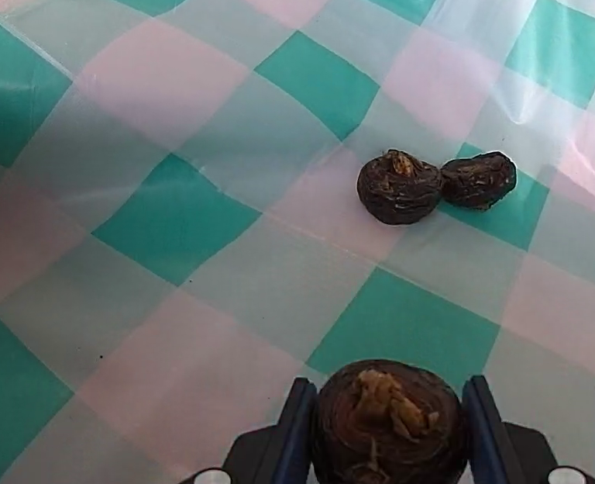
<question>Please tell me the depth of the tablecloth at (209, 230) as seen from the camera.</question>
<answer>The camera is 20.2 centimetres from the tablecloth at (209, 230).</answer>
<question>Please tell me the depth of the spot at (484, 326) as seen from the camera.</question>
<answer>The camera is 17.5 centimetres from the spot at (484, 326).</answer>
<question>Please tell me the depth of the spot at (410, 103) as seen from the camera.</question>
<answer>The camera is 25.4 centimetres from the spot at (410, 103).</answer>
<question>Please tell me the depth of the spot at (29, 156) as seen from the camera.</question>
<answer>The camera is 18.7 centimetres from the spot at (29, 156).</answer>
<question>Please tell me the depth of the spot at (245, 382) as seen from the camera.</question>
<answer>The camera is 15.2 centimetres from the spot at (245, 382).</answer>
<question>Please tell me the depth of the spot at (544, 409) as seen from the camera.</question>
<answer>The camera is 14.7 centimetres from the spot at (544, 409).</answer>
